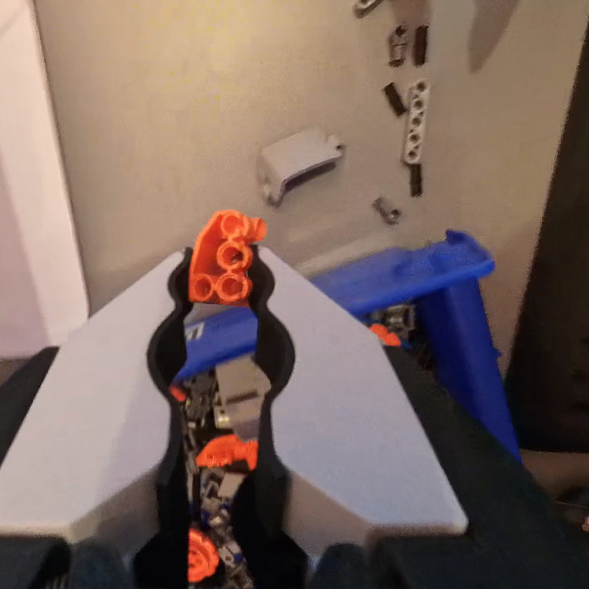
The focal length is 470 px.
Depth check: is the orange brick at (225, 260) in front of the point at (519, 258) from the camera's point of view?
Yes
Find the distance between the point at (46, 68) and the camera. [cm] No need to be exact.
Approx. 23 cm
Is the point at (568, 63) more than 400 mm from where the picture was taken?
No
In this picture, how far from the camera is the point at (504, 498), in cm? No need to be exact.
Approx. 7 cm
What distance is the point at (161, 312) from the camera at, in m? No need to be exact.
Approx. 0.10 m
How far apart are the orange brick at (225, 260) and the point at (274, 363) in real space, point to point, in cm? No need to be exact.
Approx. 3 cm
